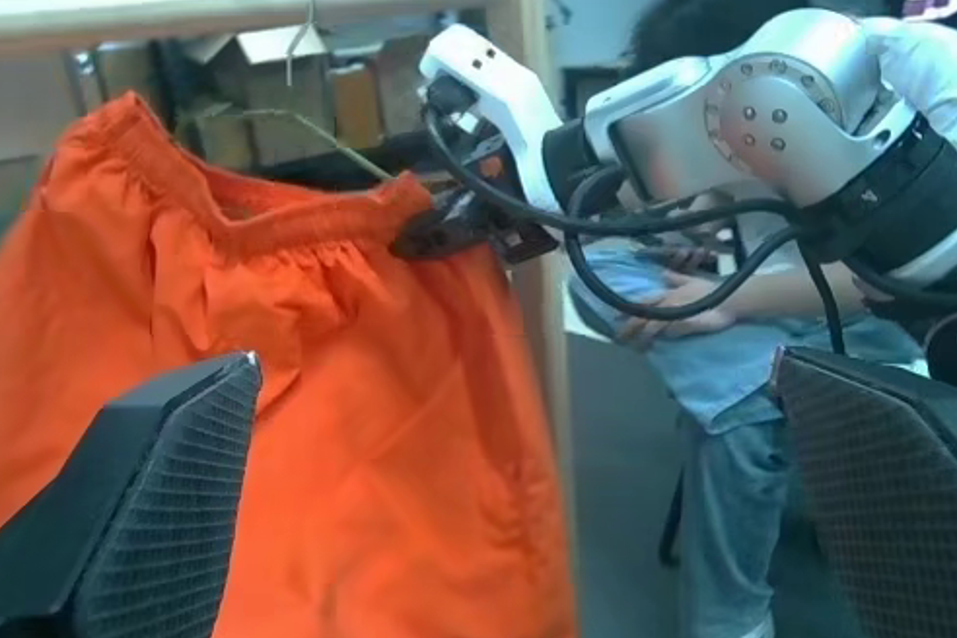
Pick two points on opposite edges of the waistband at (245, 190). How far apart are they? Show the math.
Real size ~ 16.6 cm
Opposite edges: (98, 147), (395, 234)
Apparent size = sqrt((395 - 98)**2 + (234 - 147)**2) = 309 px
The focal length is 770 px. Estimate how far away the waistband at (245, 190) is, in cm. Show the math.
Depth = focal length * real size / apparent size = 770 * 16.6 / 309 = 41.4 cm
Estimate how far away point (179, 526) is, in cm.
7.6
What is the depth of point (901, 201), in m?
0.30
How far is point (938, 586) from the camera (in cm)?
7.2
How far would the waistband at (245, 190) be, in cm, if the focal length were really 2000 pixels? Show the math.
Depth = focal length * real size / apparent size = 2000 * 16.6 / 309 = 107.4 cm
